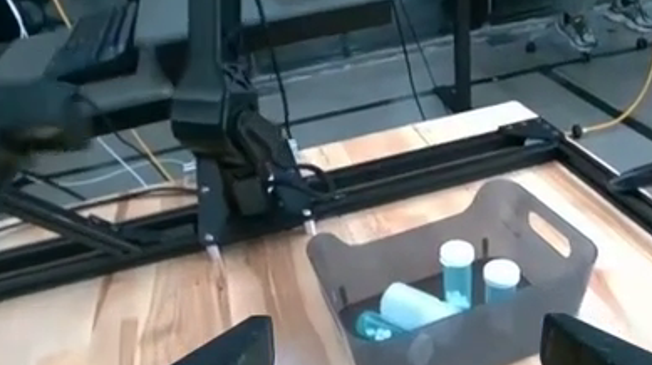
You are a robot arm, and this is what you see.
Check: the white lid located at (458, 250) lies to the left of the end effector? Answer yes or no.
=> No.
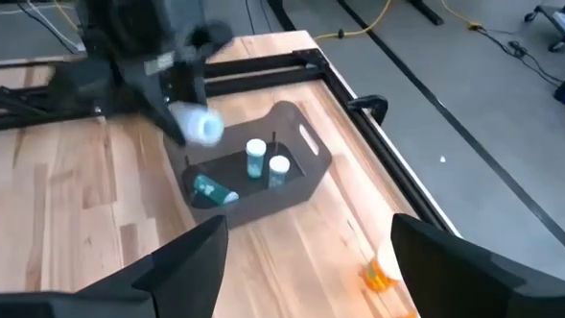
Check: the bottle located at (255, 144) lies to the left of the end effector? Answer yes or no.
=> Yes.
